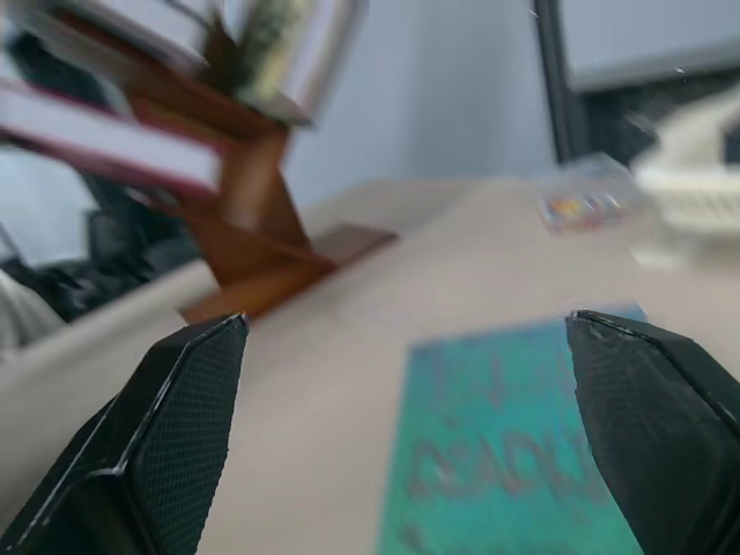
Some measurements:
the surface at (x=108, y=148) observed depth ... 37 centimeters
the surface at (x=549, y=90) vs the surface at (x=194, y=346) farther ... The surface at (x=549, y=90)
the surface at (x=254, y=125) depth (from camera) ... 50 centimeters
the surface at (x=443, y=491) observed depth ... 22 centimeters
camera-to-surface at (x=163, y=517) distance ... 6 centimeters
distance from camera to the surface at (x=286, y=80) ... 43 centimeters
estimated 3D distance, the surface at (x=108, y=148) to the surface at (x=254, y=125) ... 17 centimeters
